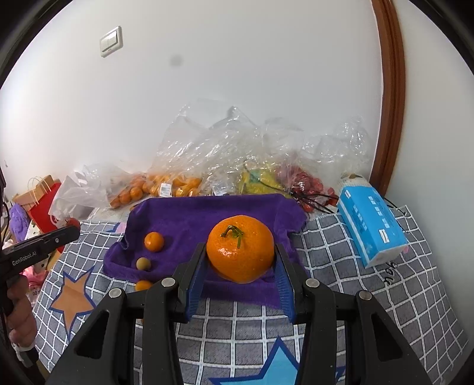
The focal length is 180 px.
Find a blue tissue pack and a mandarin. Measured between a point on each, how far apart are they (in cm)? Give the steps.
Blue tissue pack: at (370, 225), depth ≈ 24.5 cm
Mandarin: at (240, 252), depth ≈ 9.7 cm
Gap in the image plane ≈ 21.6 cm
Depth gap = 24.5 − 9.7 = 14.8 cm
Distance = √(gap in the image plane² + depth gap²) = √(21.6² + 14.8²) = 26.2 cm
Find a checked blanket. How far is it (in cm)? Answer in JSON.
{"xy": [326, 257], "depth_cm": 28.3}
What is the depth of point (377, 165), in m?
0.46
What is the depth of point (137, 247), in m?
0.34
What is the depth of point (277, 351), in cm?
17.6
